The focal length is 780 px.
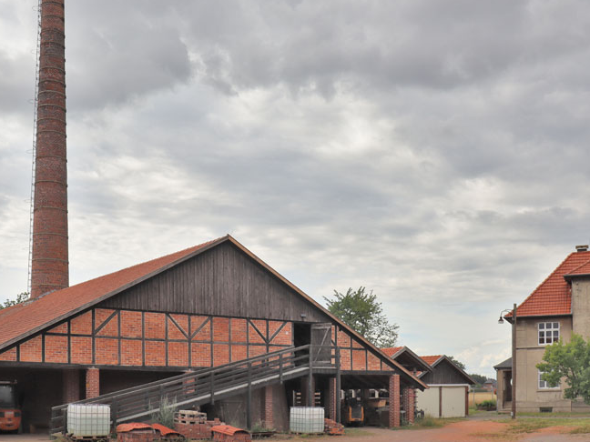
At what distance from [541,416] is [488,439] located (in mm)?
16139

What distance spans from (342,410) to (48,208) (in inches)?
770

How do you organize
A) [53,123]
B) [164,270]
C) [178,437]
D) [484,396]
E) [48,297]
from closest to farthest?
[178,437] → [164,270] → [48,297] → [53,123] → [484,396]

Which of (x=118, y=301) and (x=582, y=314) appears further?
(x=582, y=314)

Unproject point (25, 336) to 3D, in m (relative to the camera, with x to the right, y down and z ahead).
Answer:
(-8.59, 3.69, 25.46)

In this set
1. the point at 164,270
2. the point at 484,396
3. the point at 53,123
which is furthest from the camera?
the point at 484,396

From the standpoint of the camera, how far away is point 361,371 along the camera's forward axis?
1342 inches

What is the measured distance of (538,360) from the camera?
155 feet

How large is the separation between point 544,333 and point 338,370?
68.4 ft

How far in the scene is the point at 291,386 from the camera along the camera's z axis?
34221 mm

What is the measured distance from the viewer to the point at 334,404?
33.5 m

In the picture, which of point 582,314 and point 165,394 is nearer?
point 165,394

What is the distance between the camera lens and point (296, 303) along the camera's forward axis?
32.8 meters

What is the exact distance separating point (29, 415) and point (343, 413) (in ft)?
45.0

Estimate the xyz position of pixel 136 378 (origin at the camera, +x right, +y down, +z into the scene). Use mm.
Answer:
(-6066, 6046, 30235)

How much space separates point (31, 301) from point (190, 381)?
16.7 meters

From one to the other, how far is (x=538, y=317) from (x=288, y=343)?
21.6 metres

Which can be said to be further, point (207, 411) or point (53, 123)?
point (53, 123)

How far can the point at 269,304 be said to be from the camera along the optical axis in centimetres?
3193

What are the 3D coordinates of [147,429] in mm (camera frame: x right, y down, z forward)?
(-4314, 6105, 23048)

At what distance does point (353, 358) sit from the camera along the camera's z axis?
1338 inches

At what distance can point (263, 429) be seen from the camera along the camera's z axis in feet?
90.8

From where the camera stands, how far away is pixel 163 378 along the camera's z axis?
29.9m
